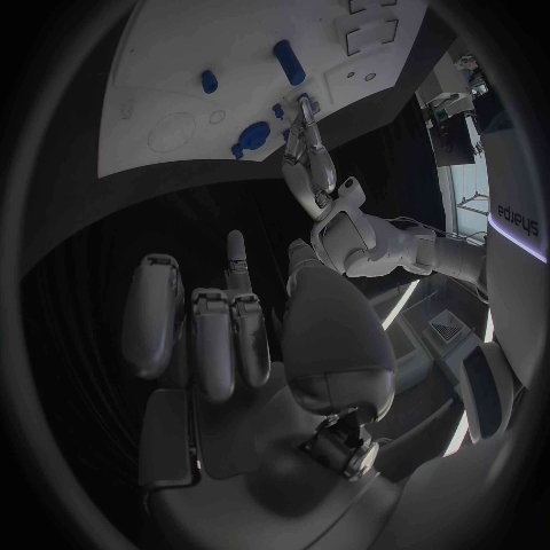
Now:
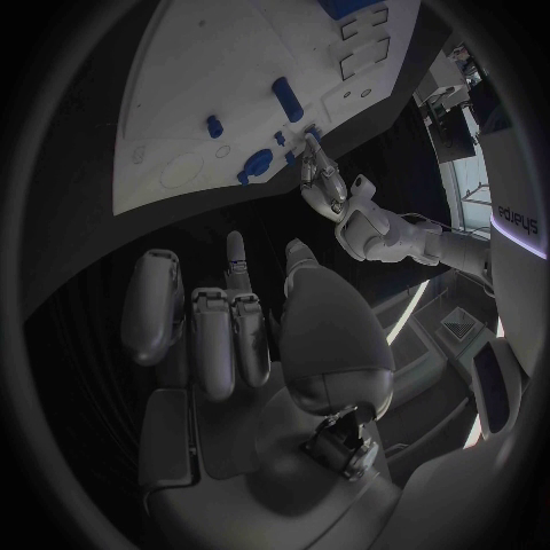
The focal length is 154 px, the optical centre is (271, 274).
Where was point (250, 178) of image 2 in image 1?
[244, 152]
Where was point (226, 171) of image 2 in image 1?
[219, 140]
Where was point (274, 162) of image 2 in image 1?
[271, 138]
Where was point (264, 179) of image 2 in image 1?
[259, 157]
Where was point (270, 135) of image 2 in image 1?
[269, 107]
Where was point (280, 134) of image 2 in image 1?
[278, 107]
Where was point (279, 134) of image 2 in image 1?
[277, 107]
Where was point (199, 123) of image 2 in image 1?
[194, 77]
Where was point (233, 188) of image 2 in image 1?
[226, 162]
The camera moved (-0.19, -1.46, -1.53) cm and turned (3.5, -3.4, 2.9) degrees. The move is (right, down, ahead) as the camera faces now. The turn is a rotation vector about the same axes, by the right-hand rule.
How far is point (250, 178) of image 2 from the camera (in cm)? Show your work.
Match in image 1: (244, 152)
Lens distortion: too large to triangulate
Depth ≈ 33.8 cm
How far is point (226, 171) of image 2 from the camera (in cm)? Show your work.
Match in image 1: (219, 140)
Lens distortion: too large to triangulate
Depth ≈ 24.0 cm
